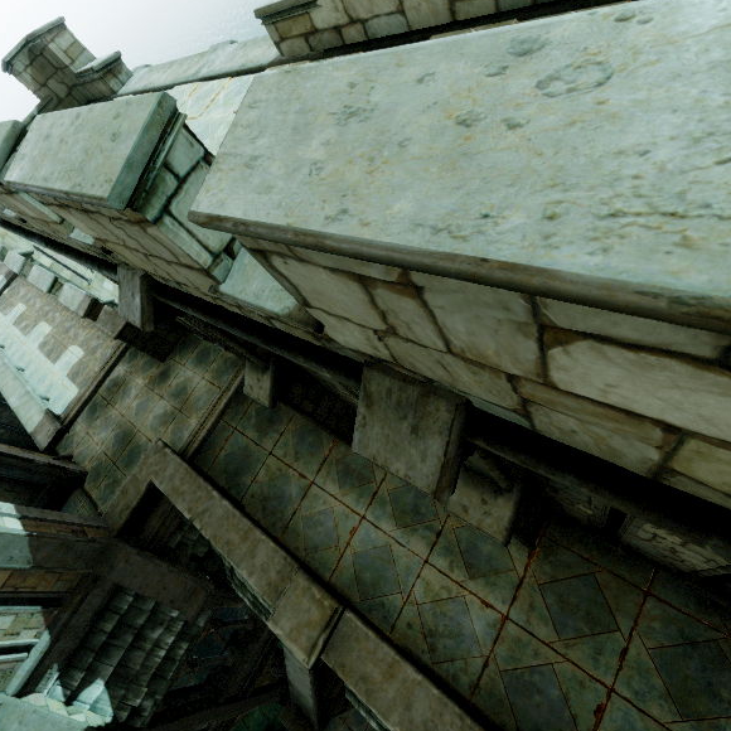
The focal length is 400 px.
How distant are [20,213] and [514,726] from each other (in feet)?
29.4

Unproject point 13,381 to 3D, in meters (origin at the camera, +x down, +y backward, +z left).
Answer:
(0.57, -14.43, 12.49)

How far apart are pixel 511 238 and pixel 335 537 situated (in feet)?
23.2

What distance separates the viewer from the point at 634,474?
5.22 ft

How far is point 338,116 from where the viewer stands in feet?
4.02

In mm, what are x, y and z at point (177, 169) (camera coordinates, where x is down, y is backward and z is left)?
(-1079, -2236, 1038)

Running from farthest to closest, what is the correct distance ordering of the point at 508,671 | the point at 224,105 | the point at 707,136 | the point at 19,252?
the point at 19,252, the point at 224,105, the point at 508,671, the point at 707,136

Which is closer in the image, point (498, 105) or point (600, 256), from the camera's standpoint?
point (600, 256)

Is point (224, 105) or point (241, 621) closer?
point (224, 105)

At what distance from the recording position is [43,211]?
4143 mm

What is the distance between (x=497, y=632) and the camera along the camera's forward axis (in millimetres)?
5448

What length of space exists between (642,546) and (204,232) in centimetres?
522

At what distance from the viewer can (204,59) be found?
22.2ft

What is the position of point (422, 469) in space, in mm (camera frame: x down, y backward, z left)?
(547, -2110, -301)

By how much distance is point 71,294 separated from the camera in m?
12.5

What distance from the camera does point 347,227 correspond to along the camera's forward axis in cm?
107

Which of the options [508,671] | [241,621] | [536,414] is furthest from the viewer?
[241,621]

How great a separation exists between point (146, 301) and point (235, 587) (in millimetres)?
7652

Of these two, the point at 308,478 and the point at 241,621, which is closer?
the point at 308,478

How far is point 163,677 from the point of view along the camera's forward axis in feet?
29.3

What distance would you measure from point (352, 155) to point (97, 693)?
39.2 ft

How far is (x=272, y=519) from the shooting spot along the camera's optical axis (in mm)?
7758

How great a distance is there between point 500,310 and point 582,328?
0.20m
